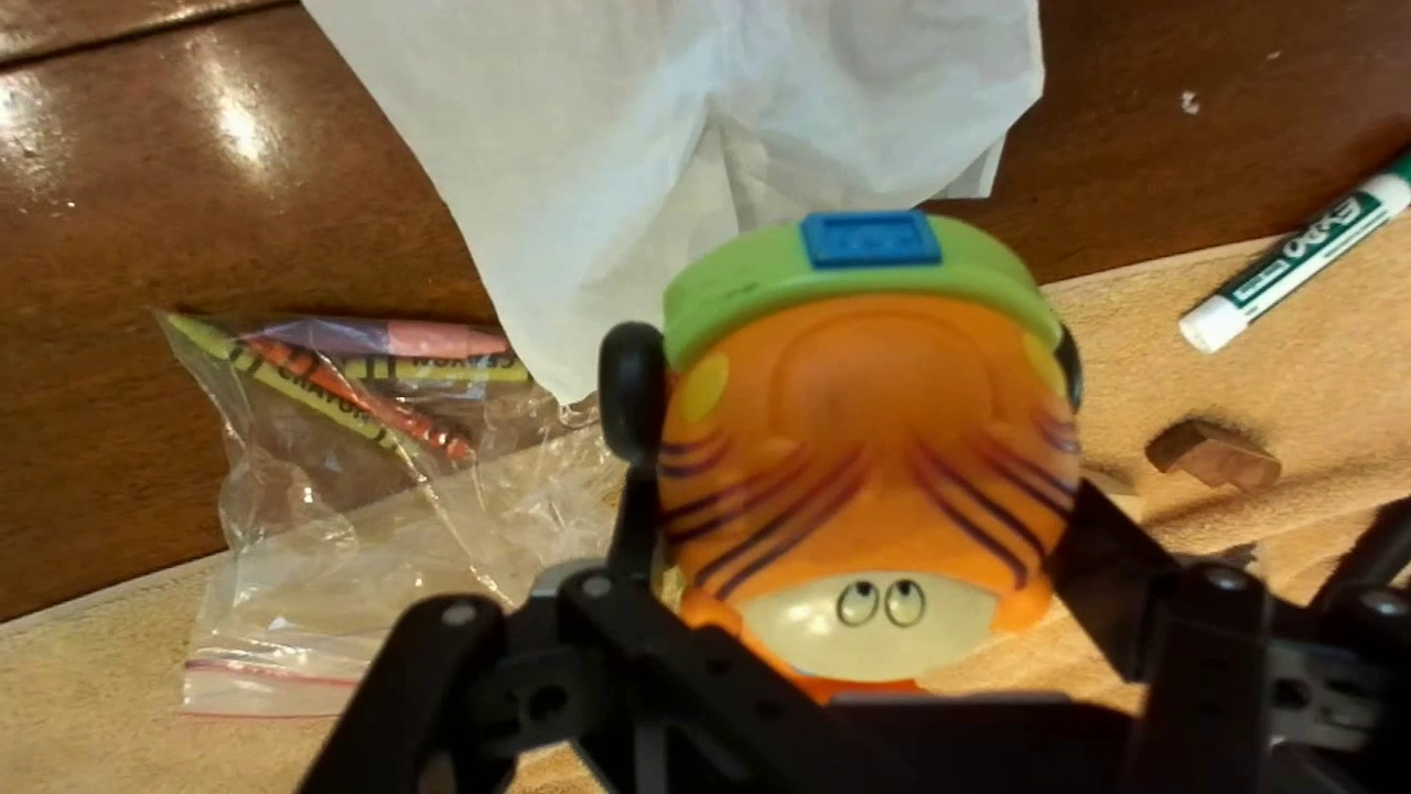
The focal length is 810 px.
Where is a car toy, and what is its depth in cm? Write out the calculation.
Position in the image: (870, 442)
Opposite edges: (659, 463), (1078, 447)
Size in pixels = sqrt((1078 - 659)^2 + (463 - 447)^2) = 419 px
Actual size: about 7.0 cm
Depth = focal length * actual size / size in pixels = 810 * 7.0 / 419 = 13.5 cm
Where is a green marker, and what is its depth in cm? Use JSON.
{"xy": [1291, 265], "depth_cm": 32.2}
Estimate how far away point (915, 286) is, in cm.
13.8
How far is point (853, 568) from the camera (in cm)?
12.7
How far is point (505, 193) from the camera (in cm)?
23.5
